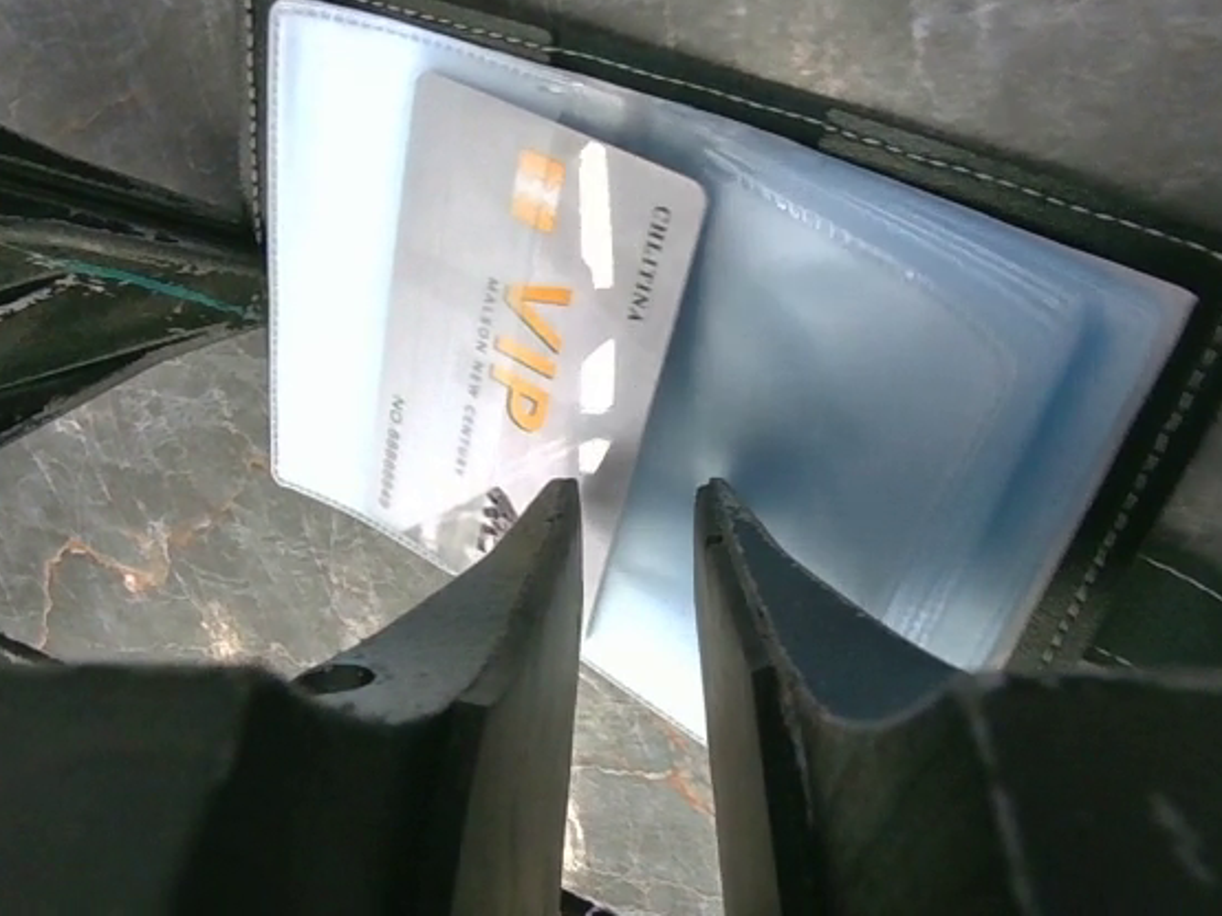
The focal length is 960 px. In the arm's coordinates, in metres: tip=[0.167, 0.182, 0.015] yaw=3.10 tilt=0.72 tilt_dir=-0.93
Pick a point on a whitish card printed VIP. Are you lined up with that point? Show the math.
Whitish card printed VIP: pixel (547, 234)
Where the gripper would land if lowered vertically: (657, 483)
Offset right in the picture ≈ -0.019 m
Offset up in the picture ≈ 0.039 m
Picture right, in the arm's axes = (cos(yaw), sin(yaw)) = (cos(3.10), sin(3.10)) = (-0.999, 0.042)
Picture up, in the arm's axes = (-sin(yaw), cos(yaw)) = (-0.042, -0.999)
Move = offset right × picture right + offset up × picture up = -0.019 × (-0.999, 0.042) + 0.039 × (-0.042, -0.999) = (0.017, -0.040) m
New position = tip + move = (0.167, 0.182) + (0.017, -0.040) = (0.184, 0.142) m
Distance to move = √(0.017² + (-0.040)²) = 0.043 m
Lined up (within 0.02 m)? 0.043 ≥ 0.02, so no
